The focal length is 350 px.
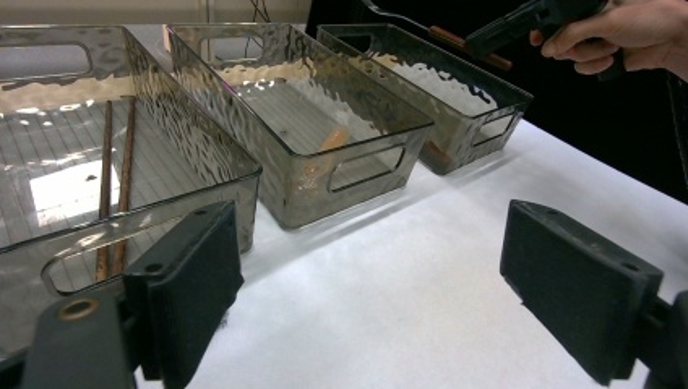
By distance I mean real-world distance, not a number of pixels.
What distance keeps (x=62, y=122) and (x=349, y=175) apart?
277 mm

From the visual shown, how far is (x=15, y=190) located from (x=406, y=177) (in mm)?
323

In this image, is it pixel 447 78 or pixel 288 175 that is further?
pixel 447 78

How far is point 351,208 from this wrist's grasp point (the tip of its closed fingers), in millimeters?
211

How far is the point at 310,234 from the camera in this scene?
0.957 ft

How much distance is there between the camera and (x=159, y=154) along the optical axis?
322mm

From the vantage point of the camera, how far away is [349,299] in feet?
0.83

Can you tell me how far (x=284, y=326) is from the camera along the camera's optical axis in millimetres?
226

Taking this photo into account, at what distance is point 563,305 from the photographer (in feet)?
0.25

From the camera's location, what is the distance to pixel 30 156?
0.29 m

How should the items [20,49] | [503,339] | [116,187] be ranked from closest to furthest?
[503,339] < [116,187] < [20,49]

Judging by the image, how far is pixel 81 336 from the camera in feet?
0.18

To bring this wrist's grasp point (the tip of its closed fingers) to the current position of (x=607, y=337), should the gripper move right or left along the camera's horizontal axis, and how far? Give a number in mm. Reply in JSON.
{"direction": "right", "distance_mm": 41}

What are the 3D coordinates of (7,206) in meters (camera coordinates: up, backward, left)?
(-0.008, -0.248, 0.239)

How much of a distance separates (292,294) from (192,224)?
174mm

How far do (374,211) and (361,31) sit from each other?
0.33 meters

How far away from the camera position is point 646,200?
45.6cm

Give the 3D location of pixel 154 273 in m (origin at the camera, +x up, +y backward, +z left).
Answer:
(-0.014, -0.063, 0.034)

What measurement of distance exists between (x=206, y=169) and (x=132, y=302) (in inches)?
9.54

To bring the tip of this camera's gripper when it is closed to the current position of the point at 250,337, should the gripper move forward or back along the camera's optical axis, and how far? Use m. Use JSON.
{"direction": "forward", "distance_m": 0.103}

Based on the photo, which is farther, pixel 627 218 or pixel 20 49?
pixel 627 218

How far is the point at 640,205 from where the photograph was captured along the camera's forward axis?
1.456 ft

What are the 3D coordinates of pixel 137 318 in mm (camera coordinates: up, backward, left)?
(-23, -64, 38)

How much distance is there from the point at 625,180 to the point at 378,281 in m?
0.43

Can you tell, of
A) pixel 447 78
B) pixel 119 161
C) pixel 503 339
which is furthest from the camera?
pixel 447 78

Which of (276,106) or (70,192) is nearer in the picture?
(70,192)

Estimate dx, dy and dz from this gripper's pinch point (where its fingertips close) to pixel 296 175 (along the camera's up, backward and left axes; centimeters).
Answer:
(2.1, -13.7, 4.3)
